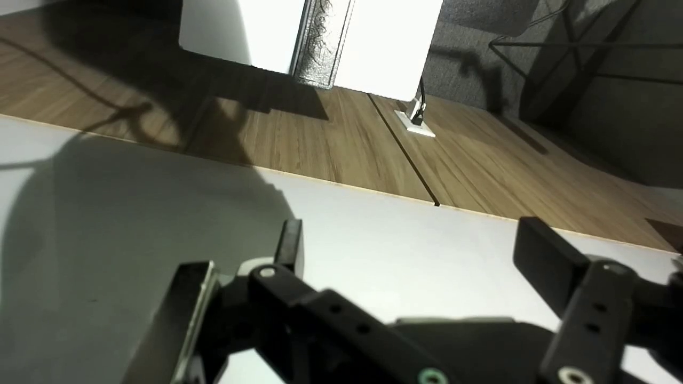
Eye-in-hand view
The camera is separated from the spot at (375, 131) by 85.9 cm.
The z-distance from the camera to the spot at (29, 321) is 29.2 cm.
Measured from the camera, the spot at (406, 289) is 45.2 cm away.
From the lens, the spot at (661, 16) is about 112.5 cm away.
The distance between the camera and the spot at (72, 132) comes out to 52.2 cm.
The spot at (550, 121) is at a depth of 140.0 cm.
The distance separating the spot at (661, 16) and the spot at (29, 321) is roughly 154.1 cm.
